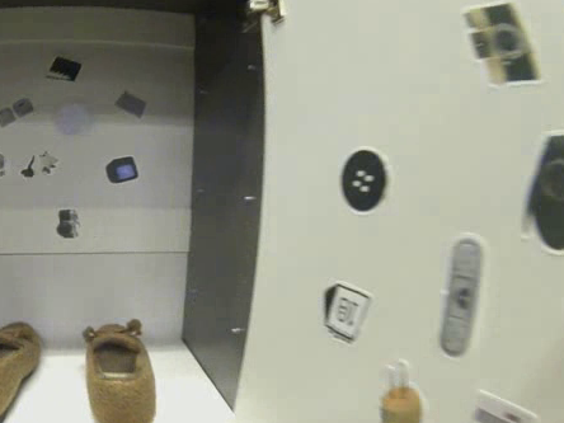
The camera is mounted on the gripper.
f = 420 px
Operator: How much farther from the viewer is the spot at (61, 226) than the spot at (337, 318)? In centimetres, please. Digits only.
Robot: 25
Operator: How much farther from the viewer is the spot at (121, 130) than the spot at (344, 301)? In centimetres, please. Digits only.
Robot: 30
Operator: How much farther from the viewer is the spot at (281, 276) than the spot at (398, 292)? In centimetres, please. Digits only.
Robot: 10
Operator: Estimate depth: the spot at (41, 80). In centimetres, please. Digits only.
Robot: 51
